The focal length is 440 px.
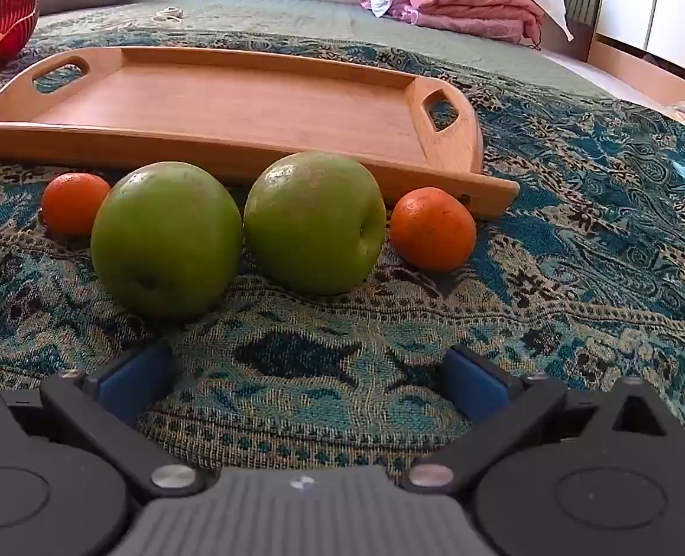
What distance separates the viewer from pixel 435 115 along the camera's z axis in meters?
0.384

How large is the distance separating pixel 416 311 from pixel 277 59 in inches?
13.87

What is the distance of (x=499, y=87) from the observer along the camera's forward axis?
0.573 m

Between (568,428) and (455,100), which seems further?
(455,100)

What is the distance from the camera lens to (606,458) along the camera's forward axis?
2.24 inches

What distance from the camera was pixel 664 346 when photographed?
17.0 centimetres

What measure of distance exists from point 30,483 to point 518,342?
16.9 centimetres

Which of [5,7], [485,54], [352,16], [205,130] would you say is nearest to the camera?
[205,130]

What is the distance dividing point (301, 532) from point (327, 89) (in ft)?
1.311

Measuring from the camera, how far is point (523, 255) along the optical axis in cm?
22.1

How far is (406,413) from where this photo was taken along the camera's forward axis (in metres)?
0.136

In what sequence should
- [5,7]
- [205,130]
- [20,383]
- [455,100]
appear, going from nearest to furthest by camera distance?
[20,383]
[205,130]
[455,100]
[5,7]

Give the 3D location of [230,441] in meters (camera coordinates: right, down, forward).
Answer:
(-0.032, 0.049, 0.121)

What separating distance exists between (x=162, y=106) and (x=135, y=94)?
4.7 cm

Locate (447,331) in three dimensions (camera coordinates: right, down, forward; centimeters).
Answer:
(4.2, 2.2, 17.2)

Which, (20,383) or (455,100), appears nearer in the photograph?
(20,383)

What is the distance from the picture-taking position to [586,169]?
0.357 metres

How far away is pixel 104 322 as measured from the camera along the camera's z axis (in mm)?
147

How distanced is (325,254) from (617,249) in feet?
0.662

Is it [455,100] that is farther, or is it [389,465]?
[455,100]

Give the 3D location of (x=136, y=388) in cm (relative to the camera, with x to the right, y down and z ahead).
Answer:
(-5.4, 3.0, 10.6)

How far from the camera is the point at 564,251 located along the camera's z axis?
23.0 centimetres

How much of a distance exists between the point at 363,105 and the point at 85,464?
36.4 centimetres
